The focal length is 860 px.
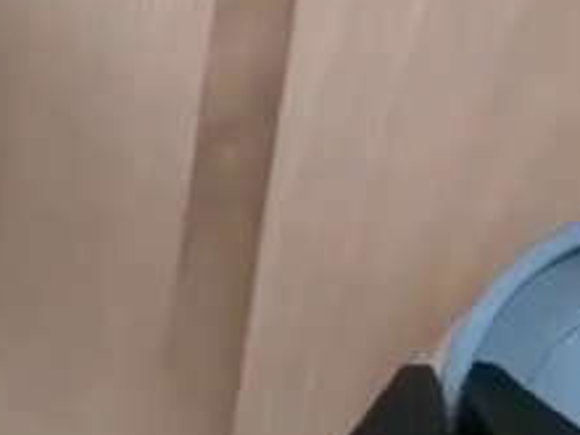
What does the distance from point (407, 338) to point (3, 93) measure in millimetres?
119

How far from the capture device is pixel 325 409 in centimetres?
16.6

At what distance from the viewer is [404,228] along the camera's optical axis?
0.17 meters

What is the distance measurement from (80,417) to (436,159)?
0.361ft

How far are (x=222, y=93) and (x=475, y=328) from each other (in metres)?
0.13

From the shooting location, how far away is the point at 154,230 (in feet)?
0.70

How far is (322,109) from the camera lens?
0.557 ft

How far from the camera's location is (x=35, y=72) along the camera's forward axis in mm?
218

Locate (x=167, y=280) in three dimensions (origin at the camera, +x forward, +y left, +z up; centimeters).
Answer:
(21.4, 3.0, -1.6)

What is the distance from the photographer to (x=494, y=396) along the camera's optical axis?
0.301ft

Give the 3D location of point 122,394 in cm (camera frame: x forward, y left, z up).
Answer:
(21.2, 4.1, -4.4)

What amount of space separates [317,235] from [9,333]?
9.0 centimetres

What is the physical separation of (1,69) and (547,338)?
0.16 metres

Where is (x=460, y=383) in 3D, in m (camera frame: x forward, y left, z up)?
(0.100, -0.020, -0.020)

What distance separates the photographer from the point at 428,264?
16.7 centimetres

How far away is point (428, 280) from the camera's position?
167 mm

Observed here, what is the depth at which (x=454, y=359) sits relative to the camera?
0.333ft
